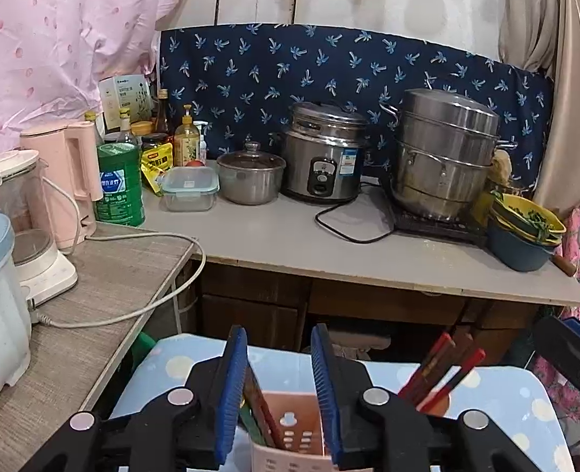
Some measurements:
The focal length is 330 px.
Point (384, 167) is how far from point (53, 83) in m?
approx. 1.065 metres
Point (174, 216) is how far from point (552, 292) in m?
approx. 1.002 metres
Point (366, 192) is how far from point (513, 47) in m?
approx. 0.852 metres
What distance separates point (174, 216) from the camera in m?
approx. 0.791 metres
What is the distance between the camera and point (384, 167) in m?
approx. 1.149 metres
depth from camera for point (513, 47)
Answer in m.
approx. 0.895 metres
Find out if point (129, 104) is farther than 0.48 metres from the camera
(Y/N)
Y
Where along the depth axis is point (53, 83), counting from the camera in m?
approx. 0.563 metres
